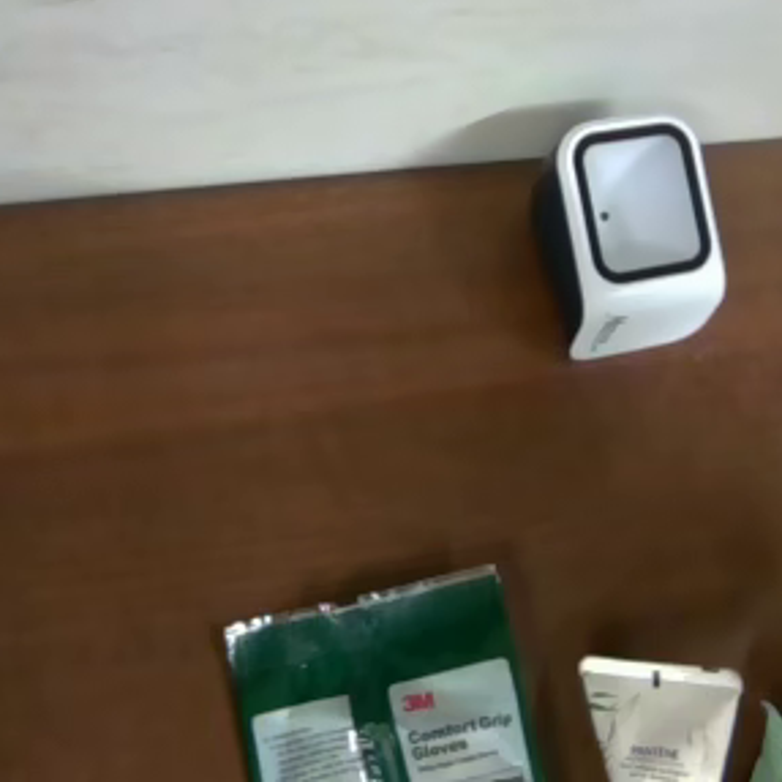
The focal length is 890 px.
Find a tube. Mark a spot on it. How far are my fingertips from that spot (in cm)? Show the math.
Where the fingertips would meet: pixel (372, 608), depth ≈ 9.5 cm
Tube: pixel (658, 715), depth ≈ 42.7 cm
Ahead = object depth - fingertip depth = 42.7 - 9.5 = 33.2 cm
Right of the fingertips ≈ 13.5 cm
Down from the fingertips ≈ 17.0 cm
Total distance = √(ahead² + right² + down²) = √(33.2² + 13.5² + 17.0²) = 39.7 cm
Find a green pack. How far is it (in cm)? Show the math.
Pixel: (380, 687)
Edge pixels: (240, 731), (522, 670)
Span in pixels = √((522 - 240)² + (731 - 670)²) = 289 px
True span ≈ 14.3 cm
Distance from the camera = focal length × true span / span in pixels = 890 × 14.3 / 289 = 44.0 cm
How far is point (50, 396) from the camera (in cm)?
49.5
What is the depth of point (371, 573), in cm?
47.8
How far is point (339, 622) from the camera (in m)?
0.451
